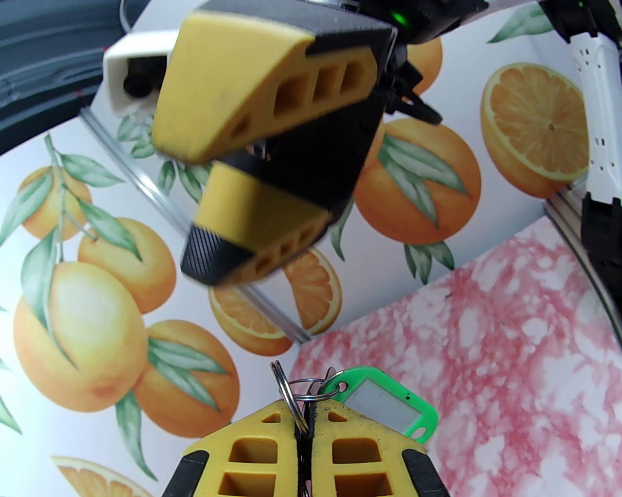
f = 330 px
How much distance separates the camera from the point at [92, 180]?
Close to 67.4 cm.
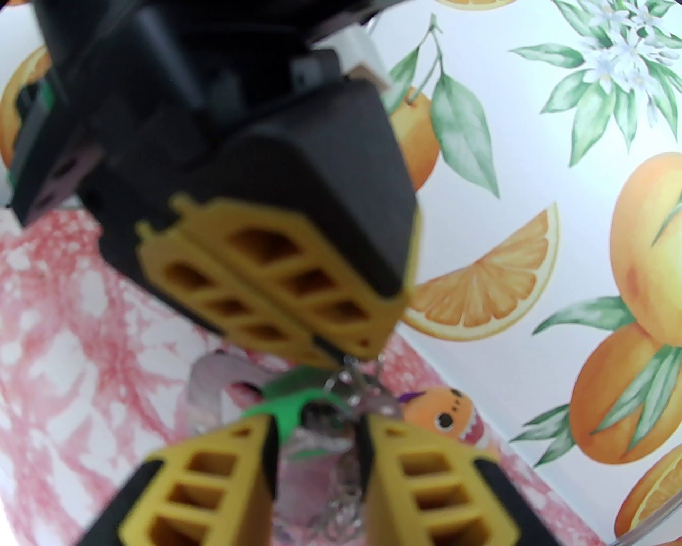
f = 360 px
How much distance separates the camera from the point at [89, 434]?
Close to 24.0 cm.
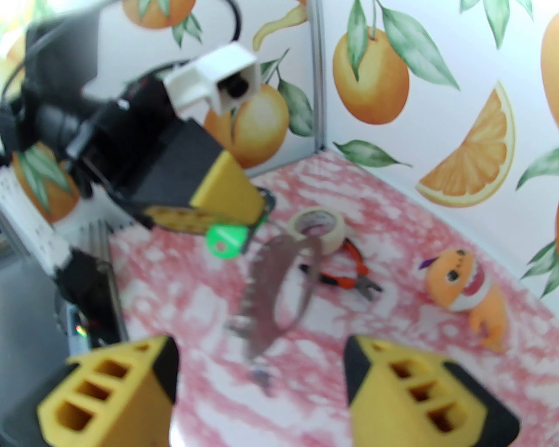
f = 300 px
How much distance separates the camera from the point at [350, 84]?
Close to 73.8 cm.
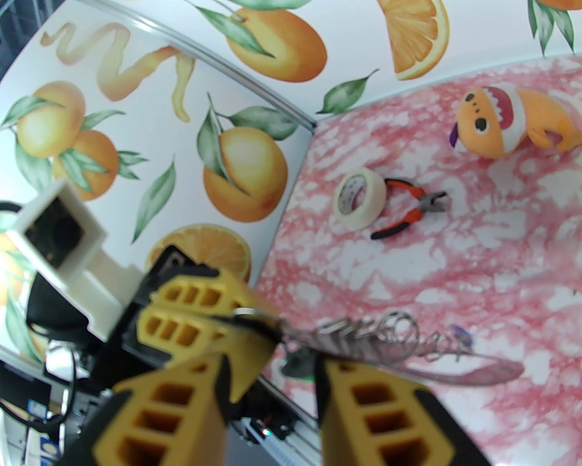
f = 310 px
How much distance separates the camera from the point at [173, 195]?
Close to 76.6 cm.
